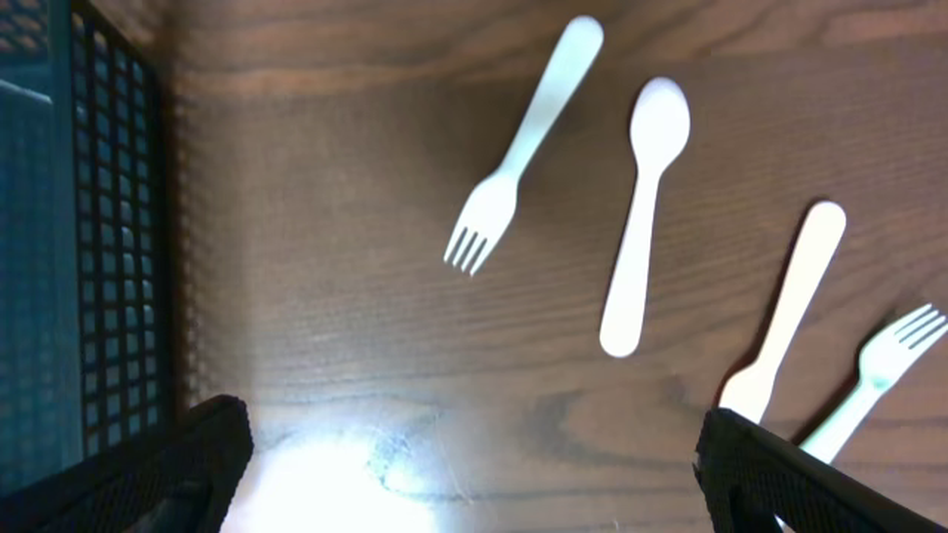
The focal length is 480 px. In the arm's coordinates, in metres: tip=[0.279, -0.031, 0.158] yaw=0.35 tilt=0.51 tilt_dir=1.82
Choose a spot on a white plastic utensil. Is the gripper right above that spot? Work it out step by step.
White plastic utensil: at (745, 394)
Going straight down, the gripper lands at: (453, 353)
Offset right in the picture ≈ 0.164 m
Offset up in the picture ≈ -0.023 m
Picture right, in the arm's axes = (cos(yaw), sin(yaw)) = (cos(0.35), sin(0.35)) = (0.939, 0.343)
Picture up, in the arm's axes = (-sin(yaw), cos(yaw)) = (-0.343, 0.939)
Move = offset right × picture right + offset up × picture up = 0.164 × (0.939, 0.343) + (-0.023) × (-0.343, 0.939) = (0.162, 0.035) m
Goal = tip + move = (0.279, -0.031) + (0.162, 0.035) = (0.441, 0.004) m
Distance to move = √(0.162² + 0.035²) = 0.166 m
Lined up (within 0.02 m)? 0.166 ≥ 0.02, so no
